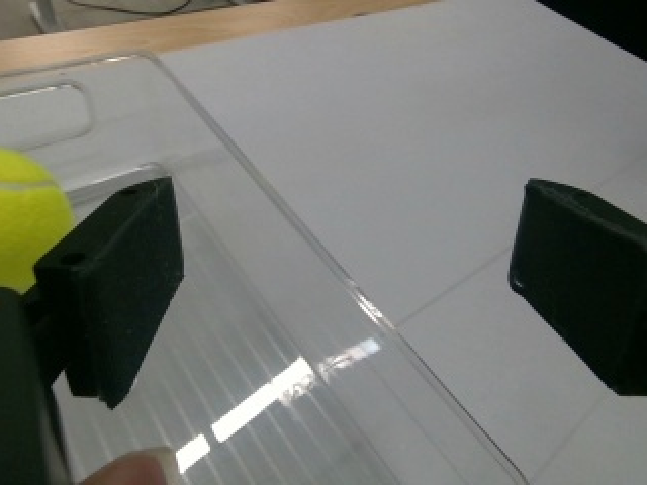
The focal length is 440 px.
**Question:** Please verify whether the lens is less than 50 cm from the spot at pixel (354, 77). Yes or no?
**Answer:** yes

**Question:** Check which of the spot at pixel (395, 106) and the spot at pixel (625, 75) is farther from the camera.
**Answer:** the spot at pixel (625, 75)

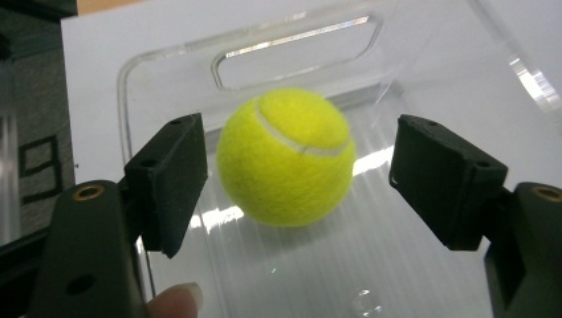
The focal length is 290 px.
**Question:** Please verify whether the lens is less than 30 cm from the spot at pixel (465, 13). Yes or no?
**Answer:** yes

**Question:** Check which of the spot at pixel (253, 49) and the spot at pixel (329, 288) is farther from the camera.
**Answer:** the spot at pixel (253, 49)

